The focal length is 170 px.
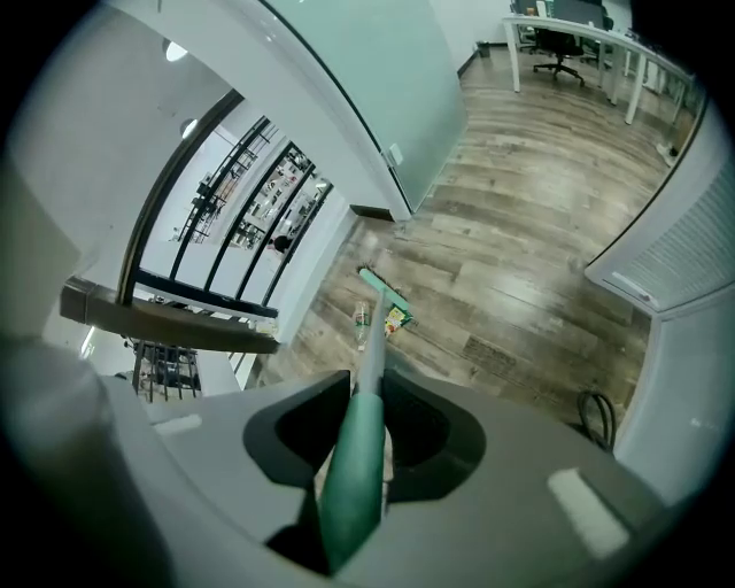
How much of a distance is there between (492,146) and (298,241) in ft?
4.79

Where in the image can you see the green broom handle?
[354, 472]

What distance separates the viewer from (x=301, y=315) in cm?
112.8

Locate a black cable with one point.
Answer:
(592, 417)

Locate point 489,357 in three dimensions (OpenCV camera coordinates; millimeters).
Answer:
(483, 280, 580)

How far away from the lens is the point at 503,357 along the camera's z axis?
0.55 meters

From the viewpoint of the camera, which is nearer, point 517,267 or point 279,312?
point 517,267

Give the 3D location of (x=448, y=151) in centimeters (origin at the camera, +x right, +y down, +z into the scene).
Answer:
(53.1, -90.3, 91.3)

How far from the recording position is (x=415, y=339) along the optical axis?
0.75 m

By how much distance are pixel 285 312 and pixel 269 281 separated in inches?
9.25

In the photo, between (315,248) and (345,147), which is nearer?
(345,147)

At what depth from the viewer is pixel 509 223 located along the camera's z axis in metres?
0.68

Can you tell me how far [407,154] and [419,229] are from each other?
39.0 centimetres

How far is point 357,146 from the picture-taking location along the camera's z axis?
57.7 centimetres

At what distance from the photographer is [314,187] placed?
996mm

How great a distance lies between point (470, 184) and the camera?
2.731 ft

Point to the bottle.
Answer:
[362,323]

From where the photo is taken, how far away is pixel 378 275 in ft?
3.12

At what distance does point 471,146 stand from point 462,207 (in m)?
0.58

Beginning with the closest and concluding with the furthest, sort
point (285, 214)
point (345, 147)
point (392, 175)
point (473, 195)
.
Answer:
point (345, 147) < point (392, 175) < point (473, 195) < point (285, 214)
